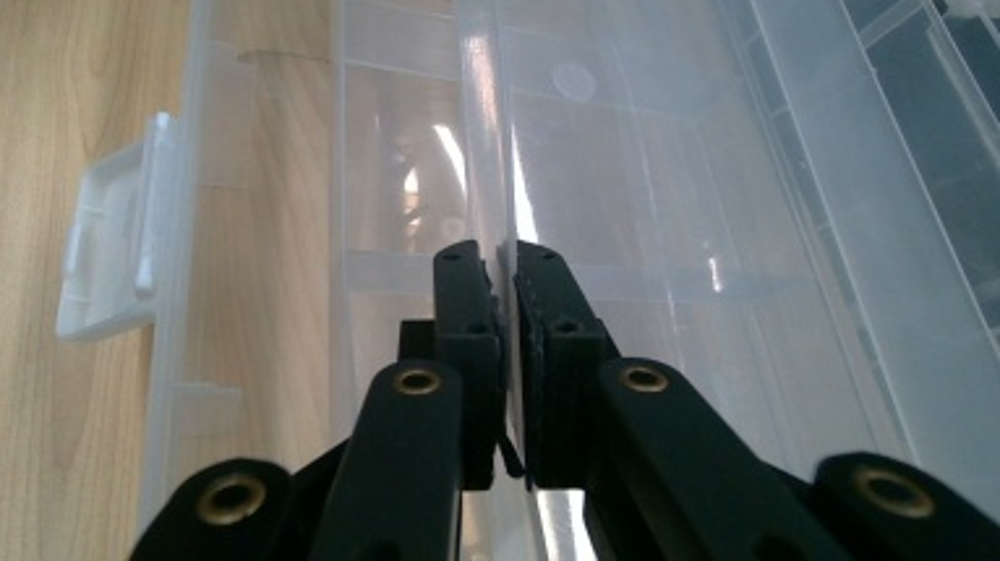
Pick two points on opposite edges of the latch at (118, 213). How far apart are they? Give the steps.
True size: about 6.9 cm
Edges: (102, 334), (128, 147)
Size in pixels = sqrt((128 - 102)^2 + (334 - 147)^2) = 189 px
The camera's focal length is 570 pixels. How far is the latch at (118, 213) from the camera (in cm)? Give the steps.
Distance = focal length * true size / size in pixels = 570 * 6.9 / 189 = 20.8 cm
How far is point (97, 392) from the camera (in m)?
0.232
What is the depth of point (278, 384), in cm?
25.7
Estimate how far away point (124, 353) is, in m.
0.241
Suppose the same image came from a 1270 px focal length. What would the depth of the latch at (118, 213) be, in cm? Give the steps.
Distance = focal length * true size / size in pixels = 1270 * 6.9 / 189 = 46.4 cm
